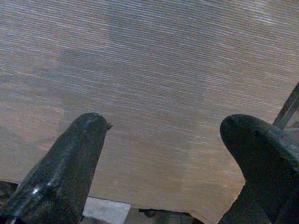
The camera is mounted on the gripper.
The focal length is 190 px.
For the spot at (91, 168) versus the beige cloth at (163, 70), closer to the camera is the spot at (91, 168).
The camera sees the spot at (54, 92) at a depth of 0.18 m.
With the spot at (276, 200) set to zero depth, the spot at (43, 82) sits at 0.11 m.
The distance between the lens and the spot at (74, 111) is 0.19 m.
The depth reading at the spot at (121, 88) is 0.17 m.
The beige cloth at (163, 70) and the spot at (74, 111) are 0.10 m apart.
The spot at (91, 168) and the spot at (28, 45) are 0.14 m apart.
